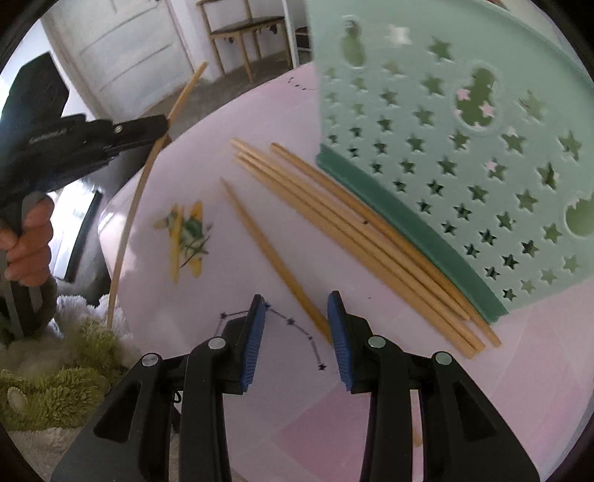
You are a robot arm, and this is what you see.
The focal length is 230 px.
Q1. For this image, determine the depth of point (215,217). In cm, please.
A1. around 18.1 cm

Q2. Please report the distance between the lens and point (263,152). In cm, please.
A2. around 20.1 cm

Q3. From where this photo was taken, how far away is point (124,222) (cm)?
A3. around 19.7 cm

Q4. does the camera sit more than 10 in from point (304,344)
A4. no

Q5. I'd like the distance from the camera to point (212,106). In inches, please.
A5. around 43.9 in

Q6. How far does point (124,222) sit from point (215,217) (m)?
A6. around 0.121 m

